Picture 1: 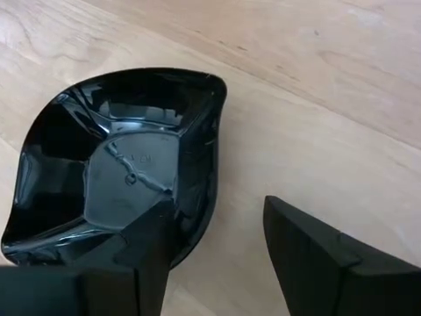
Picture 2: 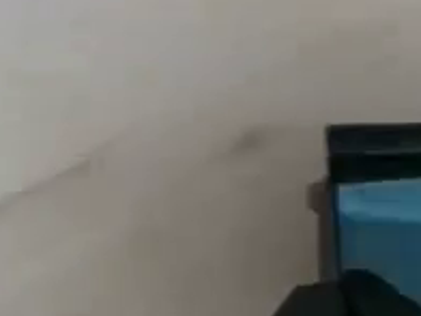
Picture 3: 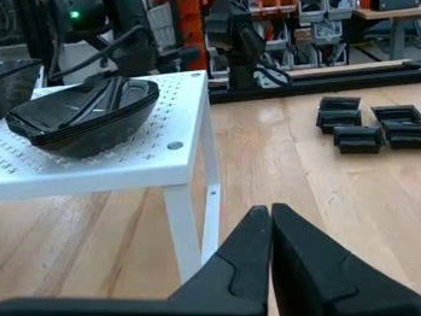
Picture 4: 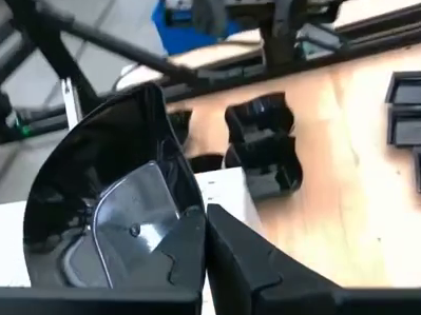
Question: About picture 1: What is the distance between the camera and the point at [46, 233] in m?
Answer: 0.110 m.

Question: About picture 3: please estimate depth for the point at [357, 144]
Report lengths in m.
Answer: 0.490 m.

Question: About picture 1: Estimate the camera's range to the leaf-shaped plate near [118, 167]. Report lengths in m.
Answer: 0.114 m.

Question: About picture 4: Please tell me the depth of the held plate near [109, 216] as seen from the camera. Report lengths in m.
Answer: 0.126 m.

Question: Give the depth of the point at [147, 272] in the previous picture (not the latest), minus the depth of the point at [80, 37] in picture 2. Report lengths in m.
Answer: 0.222 m.

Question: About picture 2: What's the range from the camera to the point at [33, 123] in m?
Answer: 0.120 m.

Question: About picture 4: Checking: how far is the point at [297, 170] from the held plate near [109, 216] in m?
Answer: 0.306 m.

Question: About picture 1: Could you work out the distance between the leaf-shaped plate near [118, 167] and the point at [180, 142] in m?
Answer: 0.029 m.

